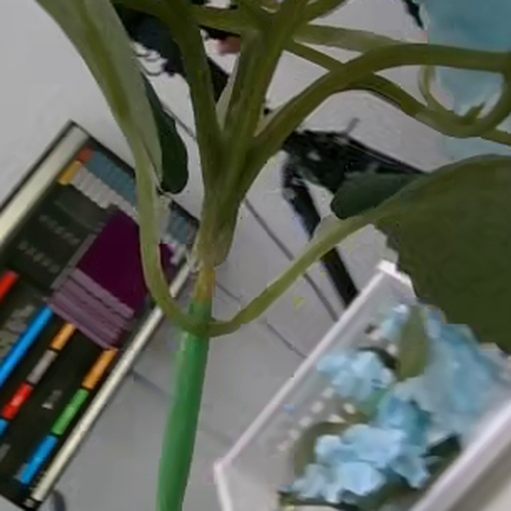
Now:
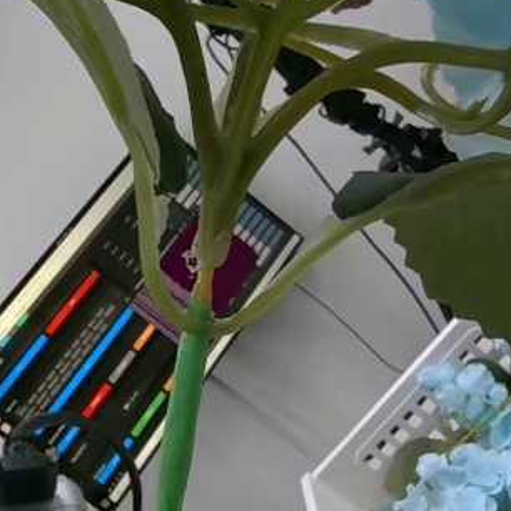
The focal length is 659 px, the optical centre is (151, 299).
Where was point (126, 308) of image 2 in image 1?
[44, 308]
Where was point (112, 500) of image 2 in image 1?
[36, 499]
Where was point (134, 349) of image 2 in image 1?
[53, 349]
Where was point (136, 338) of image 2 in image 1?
[53, 337]
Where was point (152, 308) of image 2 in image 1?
[72, 308]
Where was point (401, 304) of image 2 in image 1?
[309, 297]
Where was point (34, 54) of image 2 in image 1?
out of view
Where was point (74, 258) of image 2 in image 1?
out of view
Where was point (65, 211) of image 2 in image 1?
out of view
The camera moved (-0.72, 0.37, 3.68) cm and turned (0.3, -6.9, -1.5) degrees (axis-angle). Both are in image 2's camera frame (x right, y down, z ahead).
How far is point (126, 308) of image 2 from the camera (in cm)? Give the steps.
In image 1: (44, 308)
Lens distortion: small
With the camera's turn undone = (44, 308) rotated by (-0.3, 6.9, 1.5) degrees = (124, 310)
Disparity in x = 124 - 126 = -2 px, too small to triangulate
Depth by eye ≈ 198.2 cm
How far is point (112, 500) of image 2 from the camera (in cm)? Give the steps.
In image 1: (36, 499)
Lens distortion: small
With the camera's turn undone = (36, 499) rotated by (-0.3, 6.9, 1.5) degrees = (111, 498)
Disparity in y = 498 - 500 = -2 px, too small to triangulate
Depth by eye ≈ 189.5 cm
